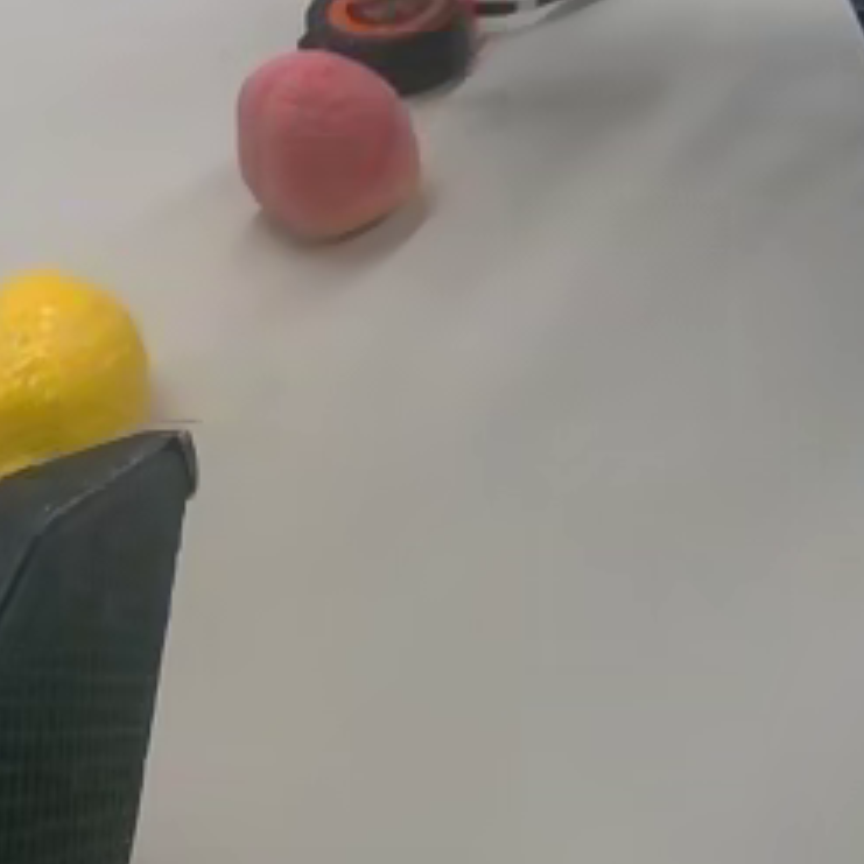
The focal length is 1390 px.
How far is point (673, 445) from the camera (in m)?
0.379
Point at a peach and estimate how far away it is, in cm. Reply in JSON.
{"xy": [323, 131], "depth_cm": 42.8}
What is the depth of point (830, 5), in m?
0.546
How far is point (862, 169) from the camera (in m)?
0.467
